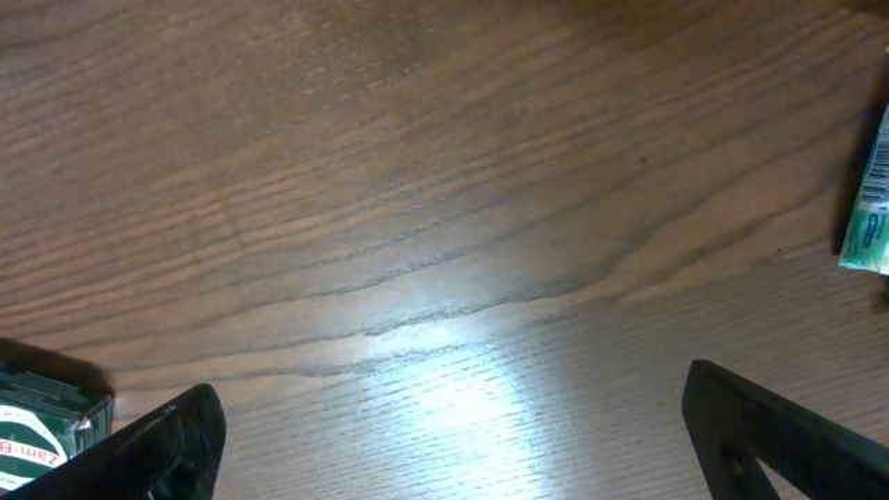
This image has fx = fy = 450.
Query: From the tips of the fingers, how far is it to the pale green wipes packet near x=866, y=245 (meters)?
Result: 0.216 meters
